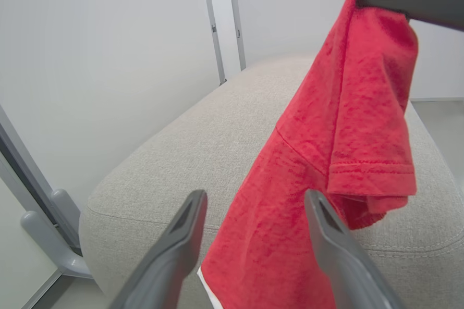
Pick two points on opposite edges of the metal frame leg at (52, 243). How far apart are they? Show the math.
Actual size ~ 19.6 cm
Edge pixels: (24, 213), (83, 277)
Size in the image = sqrt((83 - 24)**2 + (277 - 213)**2) = 87 px
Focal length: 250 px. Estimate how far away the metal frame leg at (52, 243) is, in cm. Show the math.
Depth = focal length * actual size / size in the image = 250 * 19.6 / 87 = 56.3 cm
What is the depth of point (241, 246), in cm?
19.3
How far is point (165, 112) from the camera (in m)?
0.969
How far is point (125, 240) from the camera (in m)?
0.329
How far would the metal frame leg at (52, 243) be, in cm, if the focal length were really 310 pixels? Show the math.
Depth = focal length * actual size / size in the image = 310 * 19.6 / 87 = 69.8 cm
